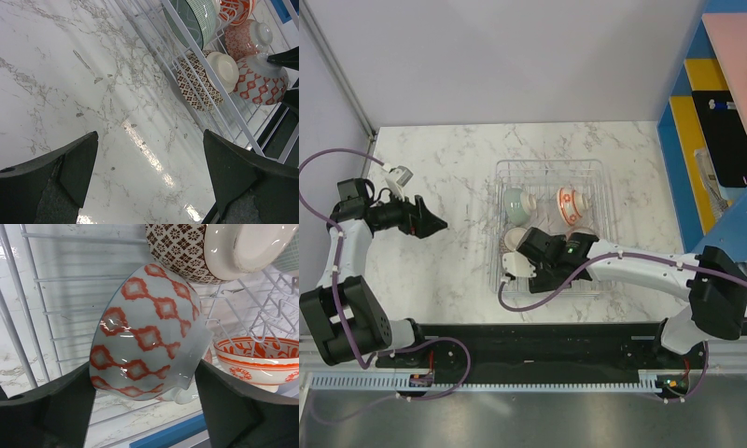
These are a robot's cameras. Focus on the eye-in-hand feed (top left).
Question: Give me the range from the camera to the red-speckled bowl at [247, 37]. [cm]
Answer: Roughly 37.6 centimetres.

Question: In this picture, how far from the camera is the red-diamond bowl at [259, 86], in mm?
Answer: Roughly 320 millimetres from the viewpoint.

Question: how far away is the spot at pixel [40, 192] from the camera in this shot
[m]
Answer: Depth: 0.073 metres.

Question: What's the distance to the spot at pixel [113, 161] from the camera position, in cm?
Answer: I'd say 27.6 centimetres.

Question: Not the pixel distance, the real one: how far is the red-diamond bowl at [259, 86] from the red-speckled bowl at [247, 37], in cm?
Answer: My estimate is 12.4 centimetres.

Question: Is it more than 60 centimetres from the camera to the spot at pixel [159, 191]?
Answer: No.

